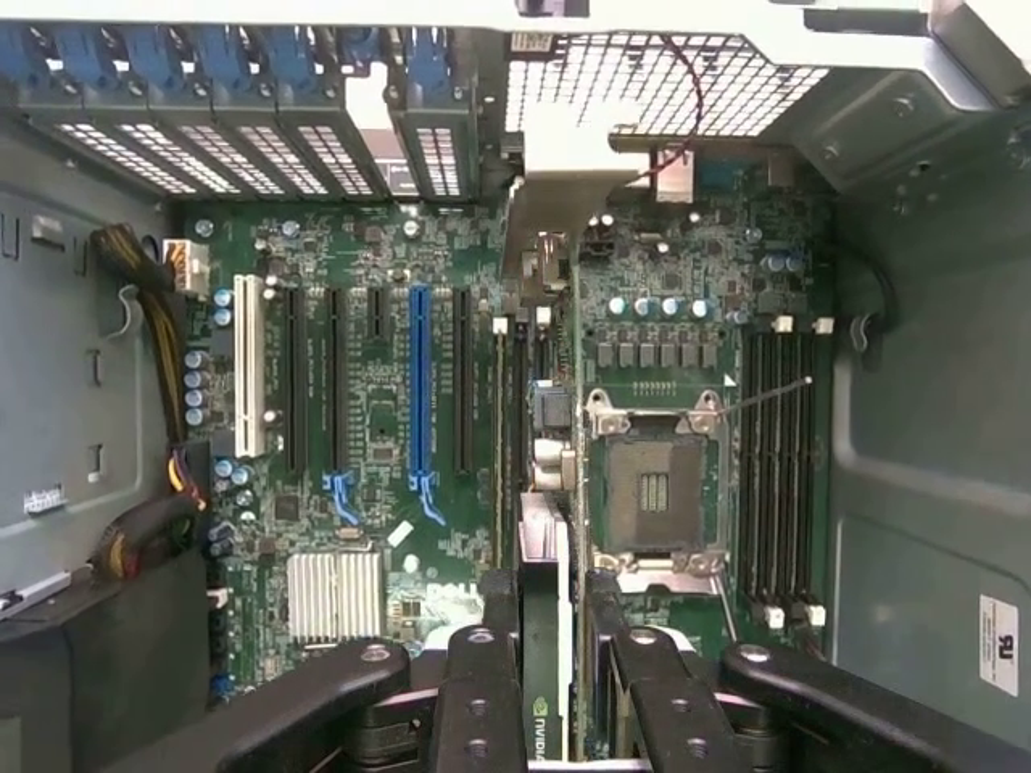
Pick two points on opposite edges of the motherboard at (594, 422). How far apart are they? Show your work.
True size ≈ 30.5 cm
Endpoints: (211, 450), (825, 406)
Size in pixels = sqrt((825 - 211)^2 + (450 - 406)^2) = 616 px
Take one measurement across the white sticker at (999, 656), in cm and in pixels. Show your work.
True size ≈ 3.0 cm
Endpoints: (999, 601), (999, 688)
Size in pixels = 688 - 601 = 87 px
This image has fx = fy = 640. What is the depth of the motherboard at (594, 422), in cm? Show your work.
Depth = focal length * true size / size in pixels = 640 * 30.5 / 616 = 31.7 cm
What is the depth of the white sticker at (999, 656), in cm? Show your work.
Depth = focal length * true size / size in pixels = 640 * 3.0 / 87 = 22.1 cm
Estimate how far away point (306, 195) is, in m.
0.30
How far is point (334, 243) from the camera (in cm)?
30.8
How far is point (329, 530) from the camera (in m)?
0.31
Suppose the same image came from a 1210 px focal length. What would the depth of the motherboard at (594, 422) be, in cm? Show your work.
Depth = focal length * true size / size in pixels = 1210 * 30.5 / 616 = 59.9 cm
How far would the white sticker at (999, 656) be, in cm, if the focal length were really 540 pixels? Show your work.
Depth = focal length * true size / size in pixels = 540 * 3.0 / 87 = 18.6 cm
